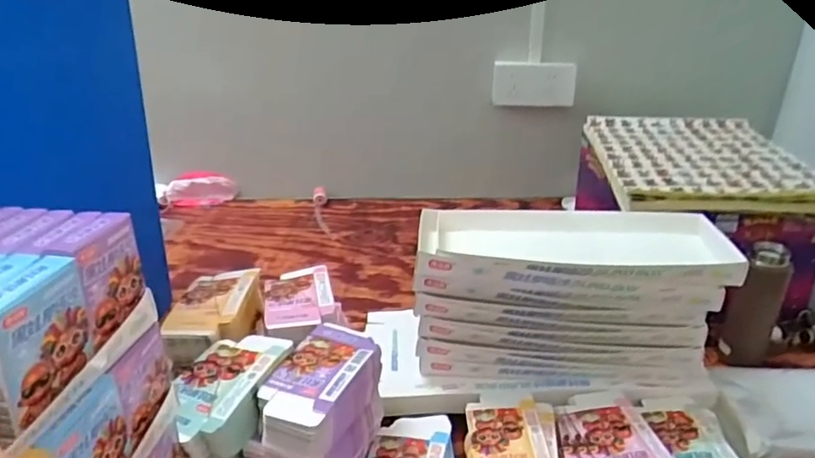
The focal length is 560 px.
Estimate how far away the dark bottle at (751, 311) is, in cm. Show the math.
Edges: (773, 242), (735, 365)
True size ~ 18.1 cm
Apparent size = sqrt((773 - 735)**2 + (365 - 242)**2) = 129 px
Depth = focal length * true size / apparent size = 560 * 18.1 / 129 = 78.6 cm
